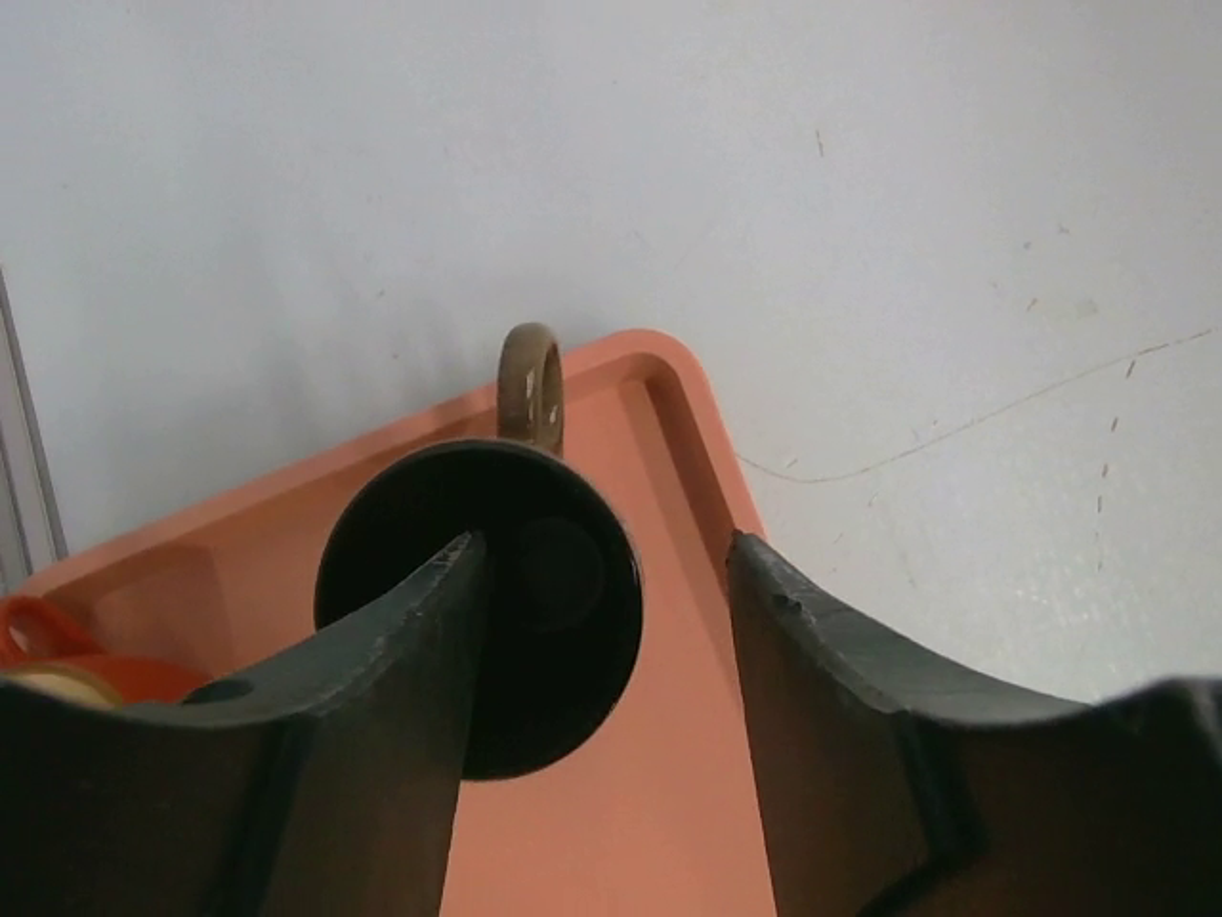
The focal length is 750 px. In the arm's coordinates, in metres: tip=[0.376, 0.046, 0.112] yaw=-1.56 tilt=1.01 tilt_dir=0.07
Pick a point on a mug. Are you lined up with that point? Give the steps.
Mug: pixel (548, 591)
Spot straight below the gripper: (638, 555)
Offset right in the picture ≈ -0.026 m
Offset up in the picture ≈ -0.011 m
Picture right, in the arm's axes = (cos(yaw), sin(yaw)) = (cos(-1.56), sin(-1.56)) = (0.011, -1.000)
Picture up, in the arm's axes = (-sin(yaw), cos(yaw)) = (1.000, 0.011)
Move = offset right * picture right + offset up * picture up = -0.026 * (0.011, -1.000) + (-0.011) * (1.000, 0.011) = (-0.011, 0.026) m
Goal = tip + move = (0.376, 0.046) + (-0.011, 0.026) = (0.365, 0.072) m
Distance to move = sqrt((-0.011)^2 + 0.026^2) = 0.028 m
Lined up (within 0.02 m)? 0.028 >= 0.02, so no
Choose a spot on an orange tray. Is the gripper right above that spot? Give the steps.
Orange tray: pixel (638, 826)
Spot straight below the gripper: (638, 555)
Offset right in the picture ≈ -0.001 m
Offset up in the picture ≈ -0.081 m
Picture right, in the arm's axes = (cos(yaw), sin(yaw)) = (cos(-1.56), sin(-1.56)) = (0.011, -1.000)
Picture up, in the arm's axes = (-sin(yaw), cos(yaw)) = (1.000, 0.011)
Move = offset right * picture right + offset up * picture up = -0.001 * (0.011, -1.000) + (-0.081) * (1.000, 0.011) = (-0.081, 0.000) m
Goal = tip + move = (0.376, 0.046) + (-0.081, 0.000) = (0.295, 0.046) m
Distance to move = sqrt((-0.081)^2 + 0.000^2) = 0.081 m
Lined up (within 0.02 m)? 0.081 >= 0.02, so no
